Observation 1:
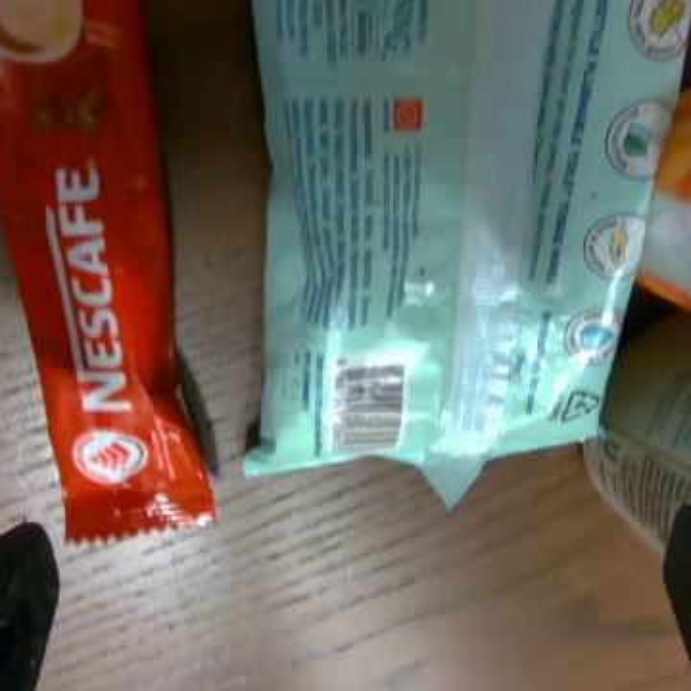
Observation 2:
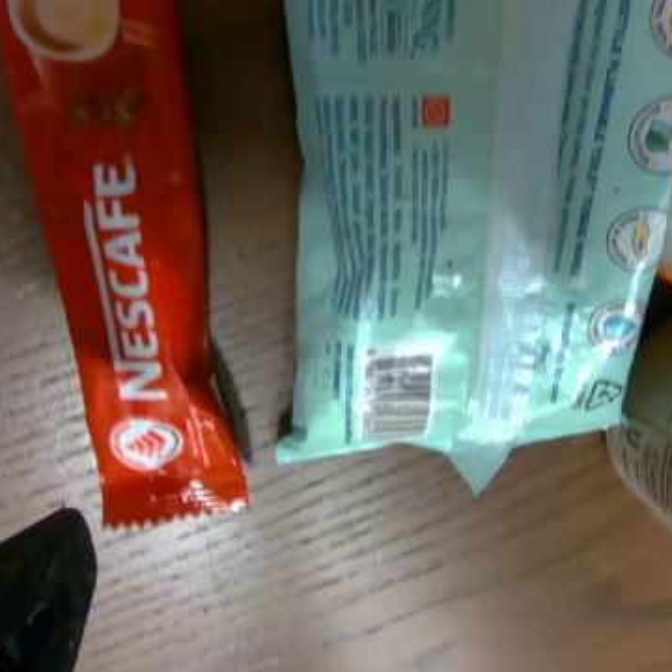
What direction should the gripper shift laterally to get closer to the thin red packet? left
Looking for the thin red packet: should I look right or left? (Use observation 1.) left
